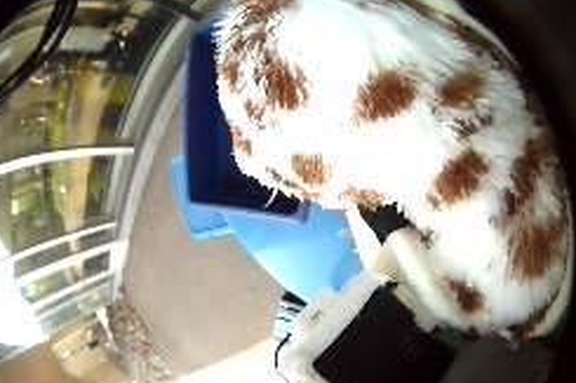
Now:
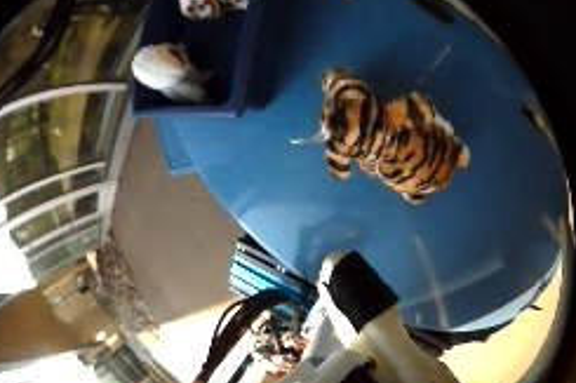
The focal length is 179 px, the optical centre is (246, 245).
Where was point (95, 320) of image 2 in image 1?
[106, 376]
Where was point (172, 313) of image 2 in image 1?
[193, 367]
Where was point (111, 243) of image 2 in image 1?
[123, 299]
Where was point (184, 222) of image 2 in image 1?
[201, 277]
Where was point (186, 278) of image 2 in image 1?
[206, 331]
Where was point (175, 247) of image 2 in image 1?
[192, 302]
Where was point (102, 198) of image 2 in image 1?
[113, 257]
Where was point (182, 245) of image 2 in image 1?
[200, 299]
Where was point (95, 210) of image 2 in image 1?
[106, 268]
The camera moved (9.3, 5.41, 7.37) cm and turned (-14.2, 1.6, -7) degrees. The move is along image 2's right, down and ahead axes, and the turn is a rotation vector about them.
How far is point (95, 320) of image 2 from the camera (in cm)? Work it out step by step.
In image 1: (106, 376)
Lens distortion: too large to triangulate
Estimated depth ≈ 486.9 cm
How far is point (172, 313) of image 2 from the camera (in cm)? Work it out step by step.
In image 1: (193, 367)
Lens distortion: too large to triangulate
Estimated depth ≈ 306.2 cm
